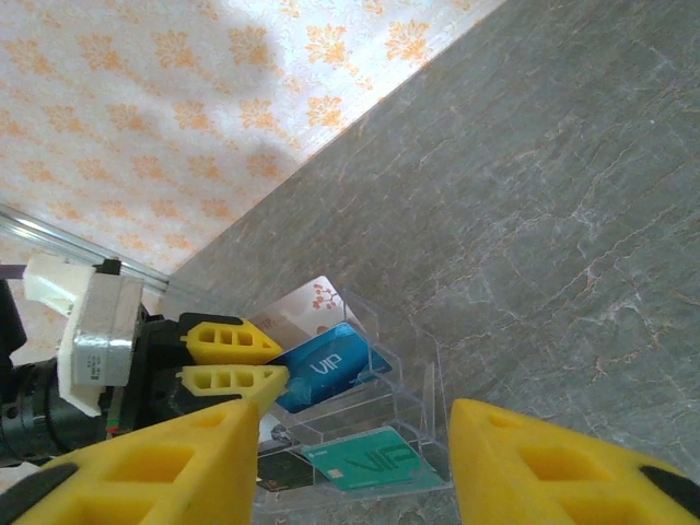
Determine the distance from the spot at pixel (521, 427) to the bright blue card at (327, 370). Use a full sentence.
Answer: The bright blue card at (327, 370) lies at a distance from the spot at pixel (521, 427) of about 8.4 inches.
Between the spot at pixel (339, 80) and the spot at pixel (521, 427), which is nearer the lens? Use a full sentence.
Answer: Measured from the camera, the closer of the spot at pixel (521, 427) and the spot at pixel (339, 80) is the spot at pixel (521, 427).
What's the as-the-crow-flies distance from the teal-green card at (365, 459) to the spot at pixel (645, 144)? Use a full sentence.
Answer: The estimated distance from the spot at pixel (645, 144) to the teal-green card at (365, 459) is 10.7 inches.
